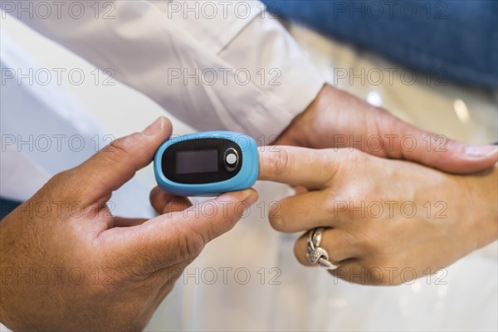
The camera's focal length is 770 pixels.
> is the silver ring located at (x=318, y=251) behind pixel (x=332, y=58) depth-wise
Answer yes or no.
No.
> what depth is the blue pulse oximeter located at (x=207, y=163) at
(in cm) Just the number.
40
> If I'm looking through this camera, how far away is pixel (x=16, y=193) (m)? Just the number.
0.44
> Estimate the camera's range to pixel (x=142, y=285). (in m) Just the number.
0.40
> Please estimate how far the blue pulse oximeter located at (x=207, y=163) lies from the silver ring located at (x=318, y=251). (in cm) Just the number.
9
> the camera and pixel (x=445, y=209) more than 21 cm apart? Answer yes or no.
Yes.
